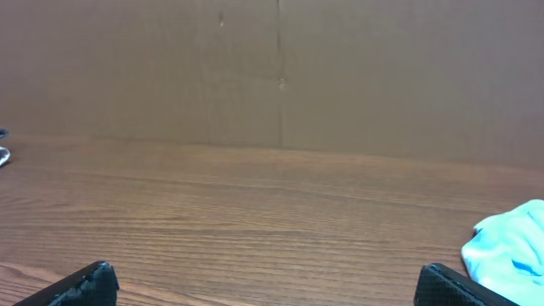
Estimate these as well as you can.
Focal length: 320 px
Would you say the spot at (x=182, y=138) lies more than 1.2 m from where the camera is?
no
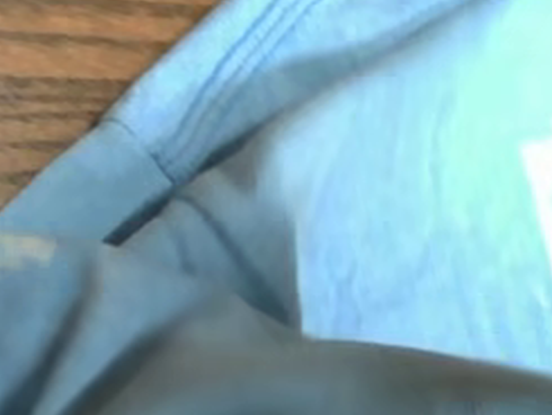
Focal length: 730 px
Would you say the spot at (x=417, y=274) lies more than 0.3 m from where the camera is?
no
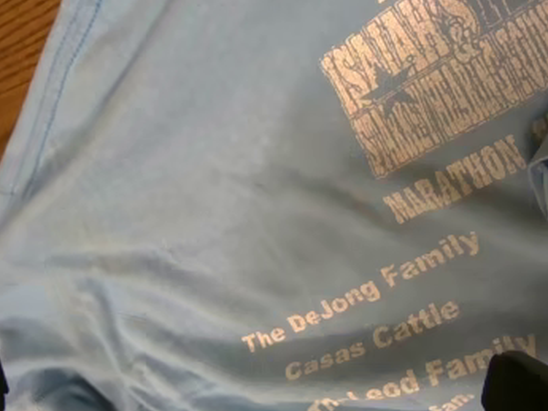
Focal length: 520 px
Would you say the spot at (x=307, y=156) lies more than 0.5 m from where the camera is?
no
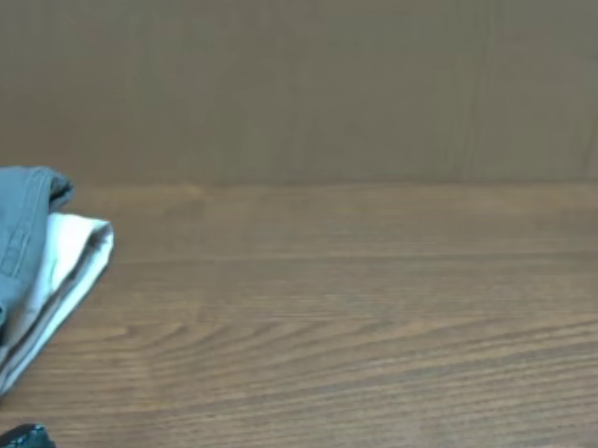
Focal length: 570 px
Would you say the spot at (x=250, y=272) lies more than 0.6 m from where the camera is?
no
